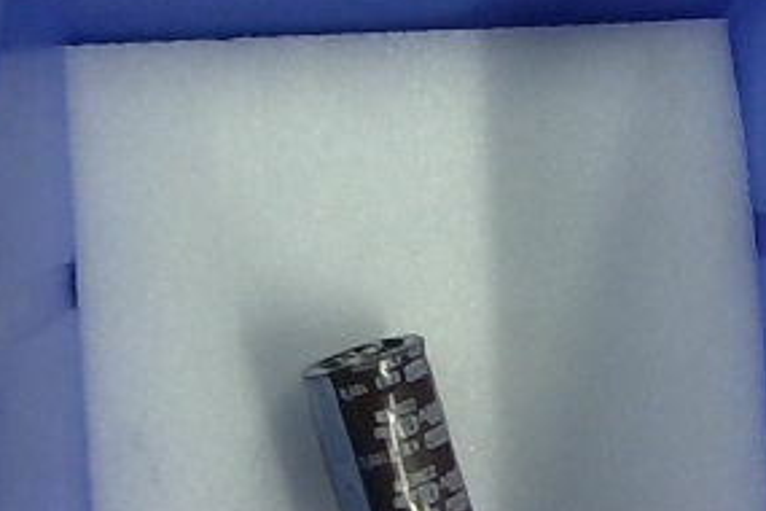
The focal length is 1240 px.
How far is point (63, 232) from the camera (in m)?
0.30
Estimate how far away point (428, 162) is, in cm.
33.0
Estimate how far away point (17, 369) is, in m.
0.24
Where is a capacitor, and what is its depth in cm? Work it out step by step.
Location: (380, 423)
Endpoints: (332, 478), (451, 442)
Span in the image = sqrt((451 - 332)^2 + (478 - 442)^2) = 124 px
Real span: about 2.9 cm
Distance = focal length * real span / span in the image = 1240 * 2.9 / 124 = 29.0 cm
